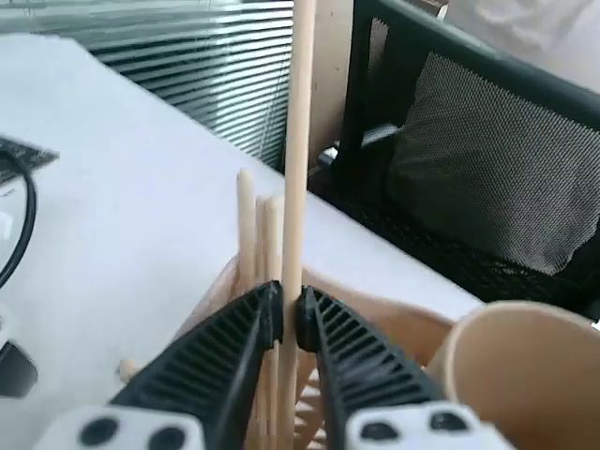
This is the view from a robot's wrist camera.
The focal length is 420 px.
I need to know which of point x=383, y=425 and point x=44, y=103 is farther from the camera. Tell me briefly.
Point x=44, y=103, by depth.

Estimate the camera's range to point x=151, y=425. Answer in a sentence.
I'd estimate 7.3 centimeters.

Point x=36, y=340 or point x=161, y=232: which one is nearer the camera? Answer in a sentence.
The closer one is point x=36, y=340.

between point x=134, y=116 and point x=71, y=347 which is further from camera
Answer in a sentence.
Point x=134, y=116 sits farther back.

